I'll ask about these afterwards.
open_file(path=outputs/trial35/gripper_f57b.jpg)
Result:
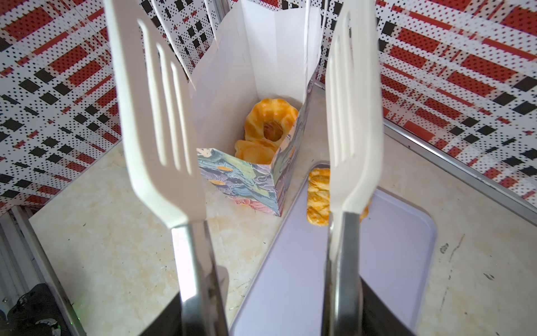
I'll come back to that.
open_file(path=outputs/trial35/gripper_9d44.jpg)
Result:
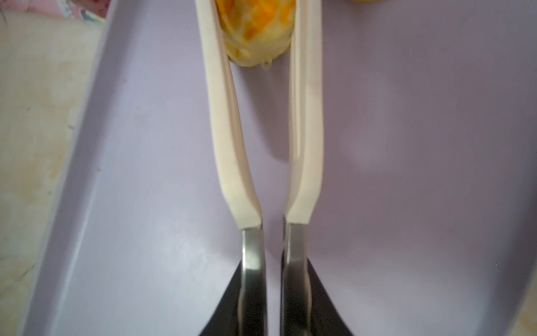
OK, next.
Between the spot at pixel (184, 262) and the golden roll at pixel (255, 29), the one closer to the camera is the golden roll at pixel (255, 29).
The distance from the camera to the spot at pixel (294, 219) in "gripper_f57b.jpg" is 39.8 cm.
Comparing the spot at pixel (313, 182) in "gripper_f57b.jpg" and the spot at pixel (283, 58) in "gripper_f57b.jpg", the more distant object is the spot at pixel (313, 182) in "gripper_f57b.jpg".
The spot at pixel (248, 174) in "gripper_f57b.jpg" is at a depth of 19.9 cm.
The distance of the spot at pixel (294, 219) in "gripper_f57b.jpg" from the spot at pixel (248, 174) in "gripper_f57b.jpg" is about 23.4 cm.
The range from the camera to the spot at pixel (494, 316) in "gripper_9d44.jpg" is 12.2 cm.
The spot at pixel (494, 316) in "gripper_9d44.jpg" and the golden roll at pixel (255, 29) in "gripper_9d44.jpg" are 21.4 cm apart.
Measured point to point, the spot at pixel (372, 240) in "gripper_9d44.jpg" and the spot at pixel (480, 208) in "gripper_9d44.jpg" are 7.3 cm apart.
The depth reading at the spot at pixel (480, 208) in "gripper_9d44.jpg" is 12.0 cm.
